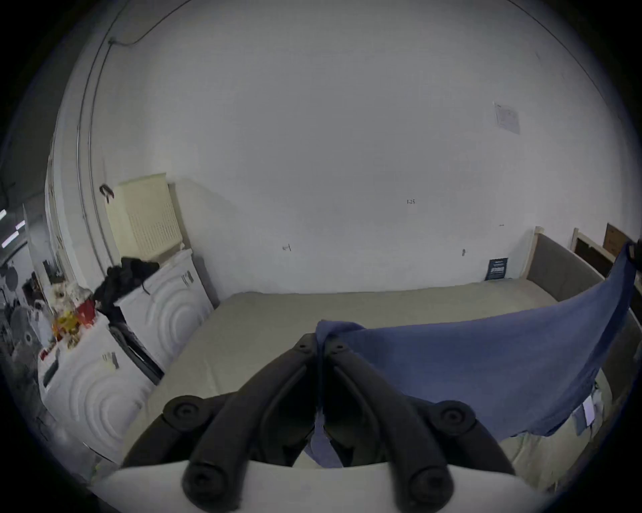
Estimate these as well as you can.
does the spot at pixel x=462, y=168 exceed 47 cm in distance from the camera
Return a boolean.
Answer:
True
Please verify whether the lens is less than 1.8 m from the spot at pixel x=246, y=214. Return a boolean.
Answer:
True
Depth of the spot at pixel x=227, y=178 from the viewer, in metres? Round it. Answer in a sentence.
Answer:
The distance between the lens and the spot at pixel x=227, y=178 is 0.88 m.
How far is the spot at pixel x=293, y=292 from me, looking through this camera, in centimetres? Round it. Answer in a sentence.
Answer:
Relative to the camera, the spot at pixel x=293, y=292 sits at a depth of 112 cm.
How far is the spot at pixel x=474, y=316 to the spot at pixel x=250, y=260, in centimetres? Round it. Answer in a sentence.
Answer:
Between the spot at pixel x=474, y=316 and the spot at pixel x=250, y=260, the distance is 123 cm.
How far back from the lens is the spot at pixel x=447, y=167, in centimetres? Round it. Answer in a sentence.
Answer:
From the lens, the spot at pixel x=447, y=167 is about 71 cm away.
